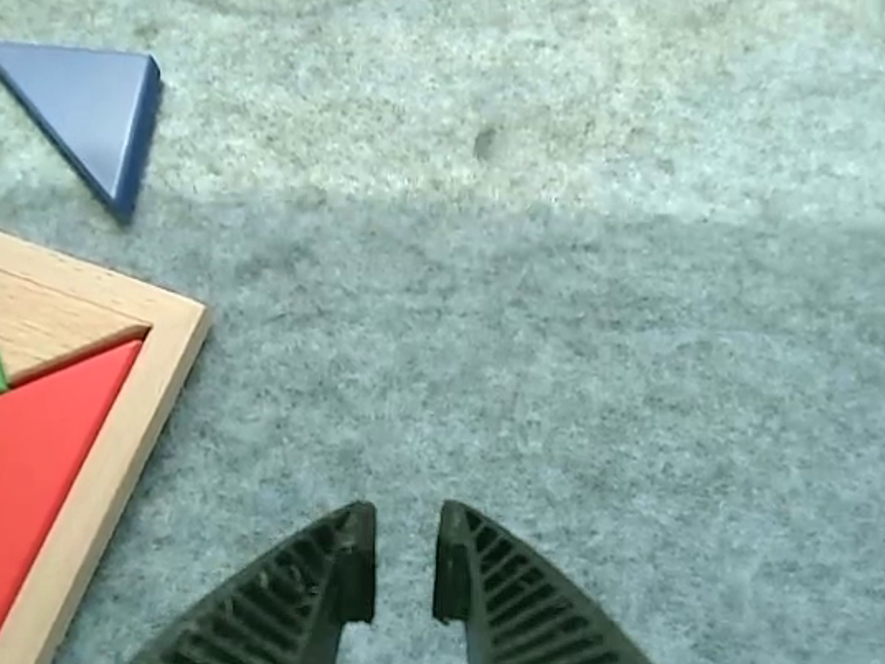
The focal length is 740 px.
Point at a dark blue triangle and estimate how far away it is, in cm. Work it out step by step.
Location: (91, 101)
Edge pixels: (47, 136), (146, 54)
Size in pixels = √((146 - 47)² + (136 - 54)²) = 129 px
True size ≈ 3.4 cm
Depth = focal length · true size / size in pixels = 740 · 3.4 / 129 = 19.5 cm
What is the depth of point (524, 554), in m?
0.114
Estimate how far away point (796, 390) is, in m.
0.186
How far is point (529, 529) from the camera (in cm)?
17.3
